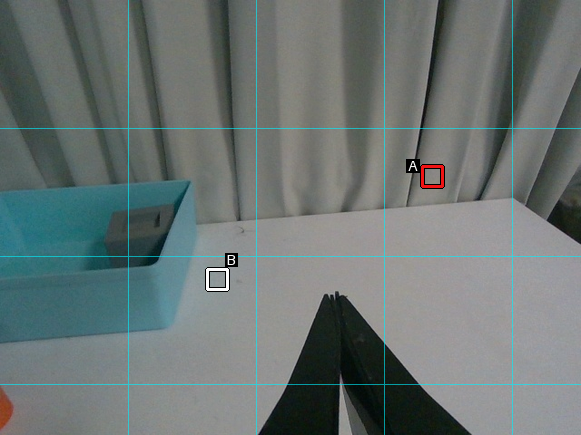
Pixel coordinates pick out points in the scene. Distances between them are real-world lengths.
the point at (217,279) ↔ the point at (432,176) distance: 43 centimetres
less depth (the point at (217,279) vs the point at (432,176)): The point at (217,279)
